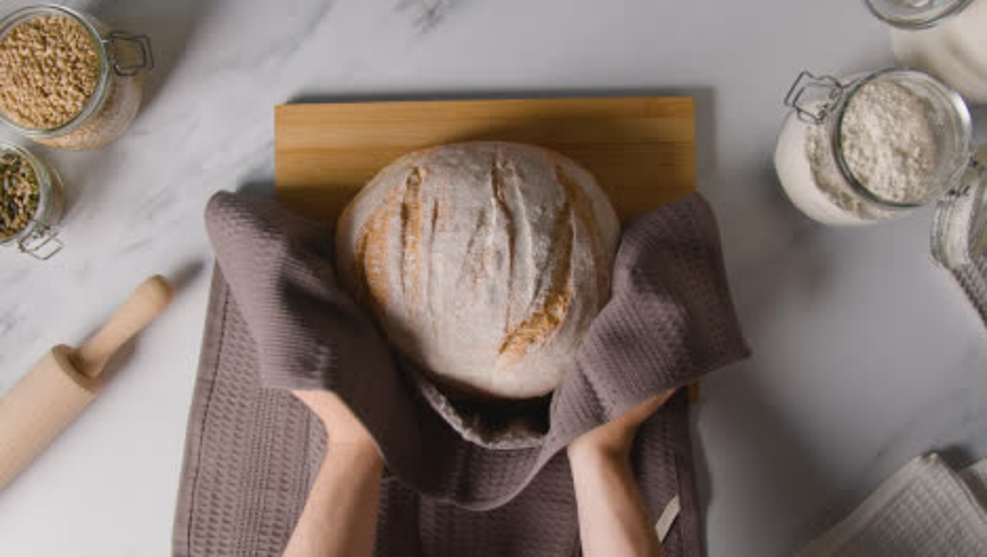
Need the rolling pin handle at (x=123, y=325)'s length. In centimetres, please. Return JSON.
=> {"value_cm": 11}
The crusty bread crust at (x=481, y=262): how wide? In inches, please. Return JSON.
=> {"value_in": 8}
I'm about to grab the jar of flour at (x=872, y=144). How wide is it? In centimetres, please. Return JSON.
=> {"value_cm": 11}
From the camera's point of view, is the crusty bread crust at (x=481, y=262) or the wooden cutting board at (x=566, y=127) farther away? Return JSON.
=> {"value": "wooden cutting board"}
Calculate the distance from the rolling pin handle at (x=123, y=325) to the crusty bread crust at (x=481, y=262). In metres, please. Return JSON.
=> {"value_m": 0.35}
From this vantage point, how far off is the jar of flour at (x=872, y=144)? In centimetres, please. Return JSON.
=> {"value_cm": 69}
